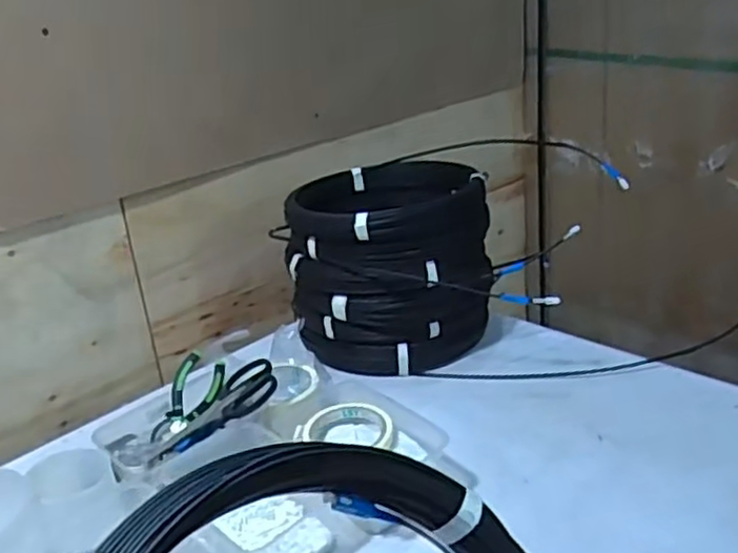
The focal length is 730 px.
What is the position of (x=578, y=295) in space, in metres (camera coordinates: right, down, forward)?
(0.488, 0.045, 1.695)

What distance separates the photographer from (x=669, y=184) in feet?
4.74

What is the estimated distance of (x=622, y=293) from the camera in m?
1.60

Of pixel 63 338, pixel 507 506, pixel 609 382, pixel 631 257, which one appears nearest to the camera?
pixel 507 506

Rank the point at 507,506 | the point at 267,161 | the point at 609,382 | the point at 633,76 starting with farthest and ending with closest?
the point at 633,76 > the point at 267,161 > the point at 609,382 > the point at 507,506

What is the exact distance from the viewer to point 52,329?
1017 millimetres

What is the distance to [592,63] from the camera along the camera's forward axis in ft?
4.86

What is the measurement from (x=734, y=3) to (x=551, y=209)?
22.93 inches

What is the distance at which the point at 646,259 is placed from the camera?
5.041ft

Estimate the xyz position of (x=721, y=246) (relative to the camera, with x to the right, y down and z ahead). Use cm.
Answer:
(67.7, -5.8, 140.0)

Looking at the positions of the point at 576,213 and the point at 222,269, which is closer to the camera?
the point at 222,269

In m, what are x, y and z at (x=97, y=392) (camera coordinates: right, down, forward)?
(-0.404, 0.173, 1.085)

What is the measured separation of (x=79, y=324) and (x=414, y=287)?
19.37 inches

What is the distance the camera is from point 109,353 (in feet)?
3.57

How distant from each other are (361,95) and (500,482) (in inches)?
29.18

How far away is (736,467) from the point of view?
748 millimetres

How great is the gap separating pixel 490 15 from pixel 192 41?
25.23 inches

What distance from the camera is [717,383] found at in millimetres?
868

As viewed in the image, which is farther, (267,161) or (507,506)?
(267,161)

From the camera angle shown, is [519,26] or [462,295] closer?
[462,295]

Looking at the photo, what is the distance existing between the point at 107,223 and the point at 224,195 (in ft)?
0.60

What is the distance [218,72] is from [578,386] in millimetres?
686

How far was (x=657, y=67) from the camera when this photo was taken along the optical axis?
138.0 cm
